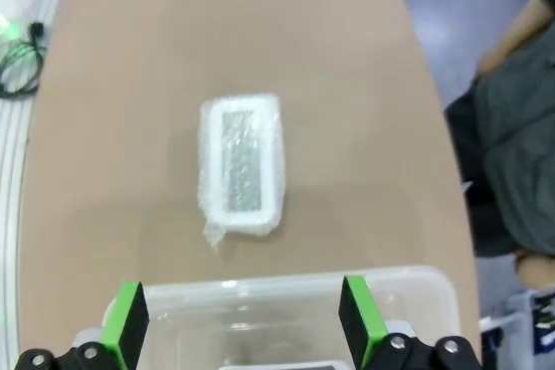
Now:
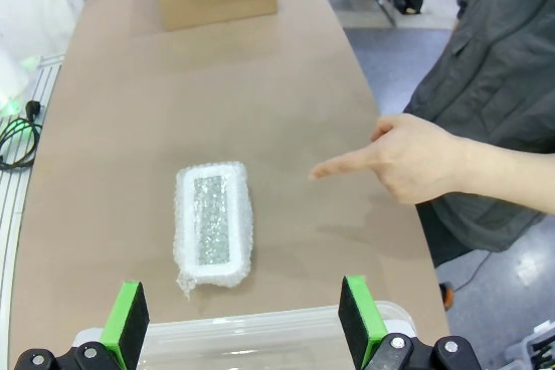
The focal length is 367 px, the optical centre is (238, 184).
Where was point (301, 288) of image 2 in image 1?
[334, 237]
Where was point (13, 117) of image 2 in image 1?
[15, 41]
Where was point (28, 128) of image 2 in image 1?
[31, 52]
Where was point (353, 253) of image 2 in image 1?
[390, 203]
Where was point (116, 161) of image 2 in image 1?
[129, 88]
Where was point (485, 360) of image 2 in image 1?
[487, 307]
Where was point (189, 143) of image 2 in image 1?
[212, 69]
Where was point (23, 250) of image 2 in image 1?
[29, 192]
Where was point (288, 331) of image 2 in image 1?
[324, 291]
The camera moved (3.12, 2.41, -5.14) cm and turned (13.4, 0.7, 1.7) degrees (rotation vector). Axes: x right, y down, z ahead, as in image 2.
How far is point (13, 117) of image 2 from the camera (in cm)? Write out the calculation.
Same point in image 1: (15, 41)
Lens distortion: too large to triangulate
Depth by eye ≈ 82.6 cm
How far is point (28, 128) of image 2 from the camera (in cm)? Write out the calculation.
Same point in image 1: (31, 52)
Lens distortion: too large to triangulate
Depth by eye ≈ 80.0 cm
